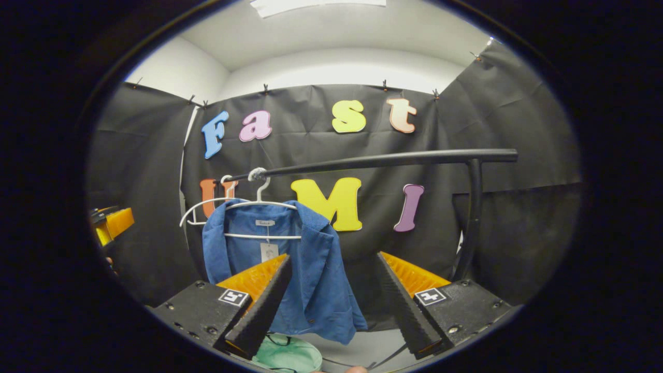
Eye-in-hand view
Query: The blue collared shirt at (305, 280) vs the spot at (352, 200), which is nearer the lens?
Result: The blue collared shirt at (305, 280).
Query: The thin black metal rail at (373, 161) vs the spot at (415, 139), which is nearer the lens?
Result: The thin black metal rail at (373, 161).
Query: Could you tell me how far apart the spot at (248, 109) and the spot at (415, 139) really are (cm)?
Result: About 109.3 centimeters.
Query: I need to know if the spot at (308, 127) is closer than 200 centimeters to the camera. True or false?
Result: True.
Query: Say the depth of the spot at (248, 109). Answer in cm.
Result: About 86.0 centimeters.
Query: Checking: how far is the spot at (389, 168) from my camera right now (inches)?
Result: About 33.4 inches.
